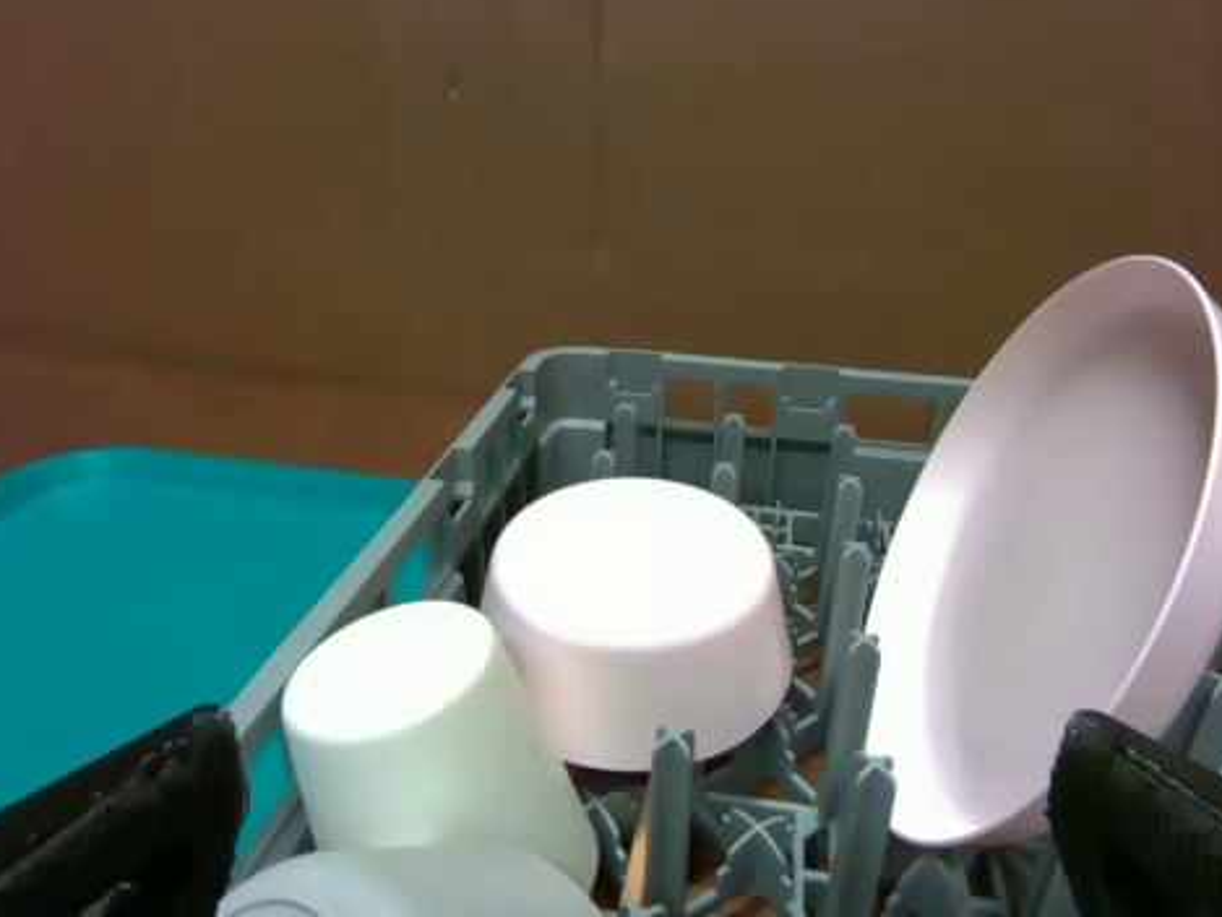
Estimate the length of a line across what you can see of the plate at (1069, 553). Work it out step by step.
Real size ~ 16.2 cm
Edge pixels: (918, 843), (1209, 295)
Apparent size = sqrt((1209 - 918)**2 + (843 - 295)**2) = 620 px
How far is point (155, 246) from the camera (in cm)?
67.5
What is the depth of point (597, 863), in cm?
24.9
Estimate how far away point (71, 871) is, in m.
0.068
